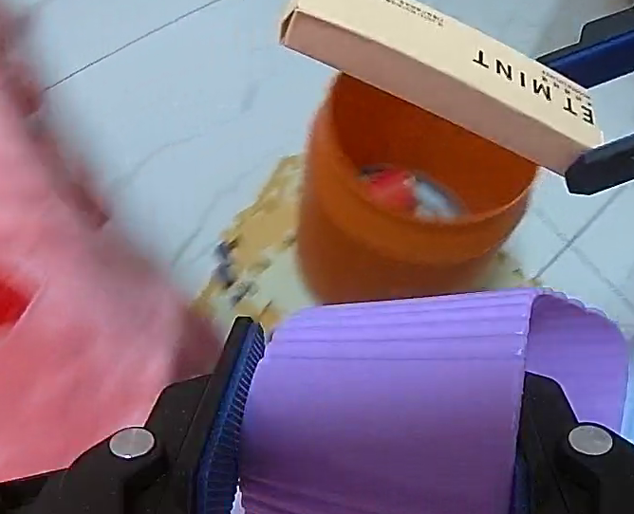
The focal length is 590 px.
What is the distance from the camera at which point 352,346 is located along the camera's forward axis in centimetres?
9.9

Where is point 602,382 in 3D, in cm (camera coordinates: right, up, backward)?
(6.8, -3.2, -12.8)

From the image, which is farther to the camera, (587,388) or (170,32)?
(170,32)

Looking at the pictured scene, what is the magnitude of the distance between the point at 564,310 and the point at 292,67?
968 millimetres

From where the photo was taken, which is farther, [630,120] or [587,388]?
[630,120]

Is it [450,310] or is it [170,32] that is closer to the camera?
[450,310]

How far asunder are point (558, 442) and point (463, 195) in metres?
0.68

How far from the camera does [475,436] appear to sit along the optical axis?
81 millimetres

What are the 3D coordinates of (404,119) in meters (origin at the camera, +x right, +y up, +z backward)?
(0.102, 0.161, -0.664)

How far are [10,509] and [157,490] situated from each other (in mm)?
24

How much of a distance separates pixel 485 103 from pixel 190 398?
3.70 inches

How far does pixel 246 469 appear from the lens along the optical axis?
0.329 ft

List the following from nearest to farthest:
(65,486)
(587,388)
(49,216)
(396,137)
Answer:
(65,486)
(587,388)
(49,216)
(396,137)

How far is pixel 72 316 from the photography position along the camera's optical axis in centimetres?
28.4

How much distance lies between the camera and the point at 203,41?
3.358ft

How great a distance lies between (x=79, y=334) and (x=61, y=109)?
0.79 metres

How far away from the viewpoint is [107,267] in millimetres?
339

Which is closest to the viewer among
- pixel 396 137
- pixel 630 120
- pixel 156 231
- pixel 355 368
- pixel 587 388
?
pixel 355 368

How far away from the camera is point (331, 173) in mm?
498

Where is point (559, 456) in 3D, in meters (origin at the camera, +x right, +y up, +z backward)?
(0.034, -0.030, -0.076)

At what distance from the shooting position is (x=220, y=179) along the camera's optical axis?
903 mm

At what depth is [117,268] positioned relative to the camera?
1.178ft

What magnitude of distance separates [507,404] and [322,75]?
38.96 inches
